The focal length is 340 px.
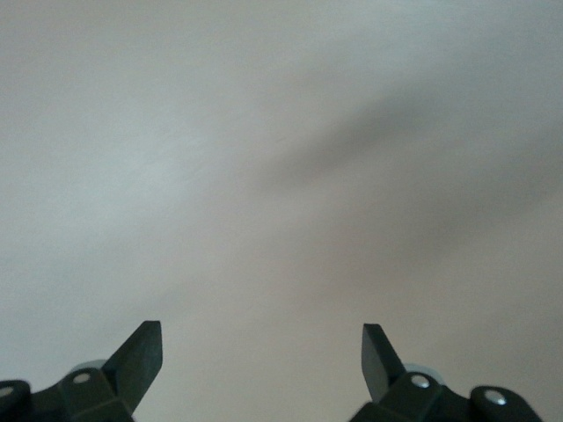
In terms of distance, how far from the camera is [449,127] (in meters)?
0.406

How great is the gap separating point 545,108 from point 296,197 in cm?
31.9

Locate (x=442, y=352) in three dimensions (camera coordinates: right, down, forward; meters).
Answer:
(0.230, 0.200, 0.493)

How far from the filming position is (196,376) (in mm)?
476

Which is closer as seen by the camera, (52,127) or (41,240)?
(52,127)

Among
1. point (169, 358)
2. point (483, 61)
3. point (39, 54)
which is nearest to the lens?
point (39, 54)

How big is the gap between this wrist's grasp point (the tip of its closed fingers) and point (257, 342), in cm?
32.5

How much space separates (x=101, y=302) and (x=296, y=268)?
254mm

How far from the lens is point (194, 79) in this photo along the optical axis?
372 mm

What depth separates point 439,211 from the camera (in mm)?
434

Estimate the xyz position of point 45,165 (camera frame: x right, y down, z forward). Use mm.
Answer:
(-272, -56, 385)

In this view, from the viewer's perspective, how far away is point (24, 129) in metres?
0.373

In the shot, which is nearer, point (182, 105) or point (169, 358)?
point (182, 105)

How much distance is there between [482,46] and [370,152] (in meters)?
0.170

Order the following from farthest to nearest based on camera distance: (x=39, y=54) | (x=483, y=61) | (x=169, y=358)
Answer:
1. (x=169, y=358)
2. (x=483, y=61)
3. (x=39, y=54)

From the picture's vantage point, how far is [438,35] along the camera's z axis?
377 mm

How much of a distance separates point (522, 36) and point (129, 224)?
19.87 inches

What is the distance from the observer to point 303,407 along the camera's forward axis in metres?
0.503

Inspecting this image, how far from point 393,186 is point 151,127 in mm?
294

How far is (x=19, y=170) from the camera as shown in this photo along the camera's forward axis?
0.385 metres

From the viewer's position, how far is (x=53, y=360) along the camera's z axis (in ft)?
1.489

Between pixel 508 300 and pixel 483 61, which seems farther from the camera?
pixel 508 300

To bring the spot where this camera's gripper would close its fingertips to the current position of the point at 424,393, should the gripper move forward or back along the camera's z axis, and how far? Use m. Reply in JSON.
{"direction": "back", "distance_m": 0.064}

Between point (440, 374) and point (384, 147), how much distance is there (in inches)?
13.79

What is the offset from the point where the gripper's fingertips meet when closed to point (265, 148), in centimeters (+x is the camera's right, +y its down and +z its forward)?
(-1.2, -14.0, 23.3)

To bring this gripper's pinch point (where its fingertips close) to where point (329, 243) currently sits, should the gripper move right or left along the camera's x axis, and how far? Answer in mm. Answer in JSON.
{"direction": "right", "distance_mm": 68}

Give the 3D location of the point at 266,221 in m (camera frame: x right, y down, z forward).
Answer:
(-0.021, 0.009, 0.422)
